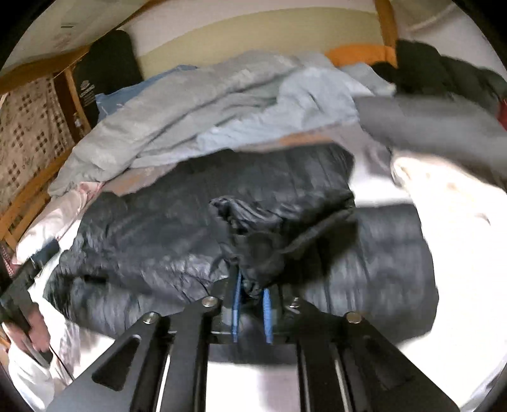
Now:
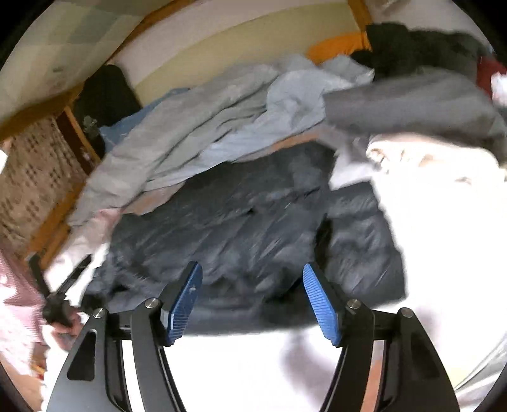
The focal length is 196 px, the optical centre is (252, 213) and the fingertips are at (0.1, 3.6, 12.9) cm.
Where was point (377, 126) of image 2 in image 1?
[412, 143]
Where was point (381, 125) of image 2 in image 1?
[417, 143]
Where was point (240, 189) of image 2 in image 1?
[244, 183]
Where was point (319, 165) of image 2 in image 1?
[340, 171]
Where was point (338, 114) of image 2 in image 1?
[372, 121]
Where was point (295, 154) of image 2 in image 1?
[313, 155]
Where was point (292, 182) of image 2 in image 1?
[309, 185]
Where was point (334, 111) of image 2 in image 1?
[368, 117]
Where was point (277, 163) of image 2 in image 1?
[291, 160]
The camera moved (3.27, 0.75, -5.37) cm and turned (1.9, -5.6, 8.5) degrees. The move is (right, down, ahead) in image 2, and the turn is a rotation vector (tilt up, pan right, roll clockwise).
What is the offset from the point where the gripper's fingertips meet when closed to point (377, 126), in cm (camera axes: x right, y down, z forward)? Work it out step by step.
Same point in image 1: (412, 143)
Lens distortion: too large to triangulate
Depth by eye ≈ 21.4 cm
Right of the camera ≈ 17.6 cm
Down from the camera ≈ -12.3 cm
From the fingertips = (right, down, depth) - fingertips = (17.6, -12.3, 21.4) - (0.1, 3.6, 12.9) = (17.5, -15.9, 8.5) cm
Between the fingers? no
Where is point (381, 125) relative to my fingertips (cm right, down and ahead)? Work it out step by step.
Same point in image 1: (417, 143)
Lens distortion: too large to triangulate
Depth by eye ≈ 20.8 cm
Right of the camera ≈ 18.0 cm
Down from the camera ≈ -12.3 cm
From the fingertips = (right, down, depth) - fingertips = (18.0, -12.3, 20.8) - (0.1, 3.6, 12.9) = (17.9, -15.9, 7.9) cm
Between the fingers? no
